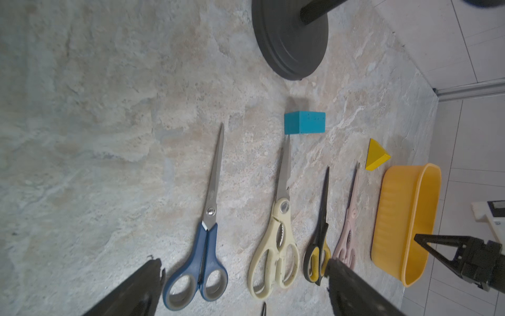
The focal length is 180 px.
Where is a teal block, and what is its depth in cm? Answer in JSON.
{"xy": [302, 122], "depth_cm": 20.7}
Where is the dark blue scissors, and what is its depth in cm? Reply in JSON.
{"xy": [202, 263], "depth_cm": 17.9}
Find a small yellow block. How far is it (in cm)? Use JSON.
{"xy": [377, 157], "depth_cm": 33.8}
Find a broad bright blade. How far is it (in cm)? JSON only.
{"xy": [211, 203], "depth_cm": 17.7}
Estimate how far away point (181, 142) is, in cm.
16.0
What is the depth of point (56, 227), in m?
0.12
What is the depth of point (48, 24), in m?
0.11
